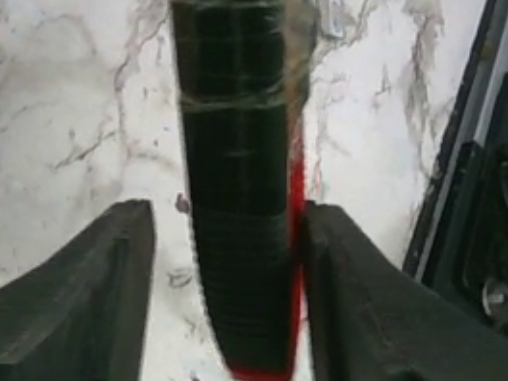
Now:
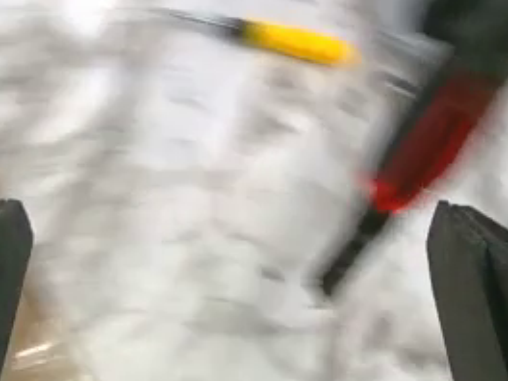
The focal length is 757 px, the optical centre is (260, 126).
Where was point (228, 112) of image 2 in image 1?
out of view
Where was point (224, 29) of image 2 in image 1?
out of view
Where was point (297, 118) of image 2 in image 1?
out of view
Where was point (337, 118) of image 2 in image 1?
out of view
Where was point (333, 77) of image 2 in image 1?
out of view
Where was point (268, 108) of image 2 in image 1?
out of view
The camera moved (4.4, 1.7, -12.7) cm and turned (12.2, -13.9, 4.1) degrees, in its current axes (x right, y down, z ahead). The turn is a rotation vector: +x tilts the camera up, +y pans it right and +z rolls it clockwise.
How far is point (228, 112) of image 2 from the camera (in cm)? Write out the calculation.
Same point in image 1: out of view, so can't triangulate
Estimated depth: about 49.1 cm
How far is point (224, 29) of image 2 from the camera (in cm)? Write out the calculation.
Same point in image 1: out of view, so can't triangulate
Estimated depth: about 51.9 cm
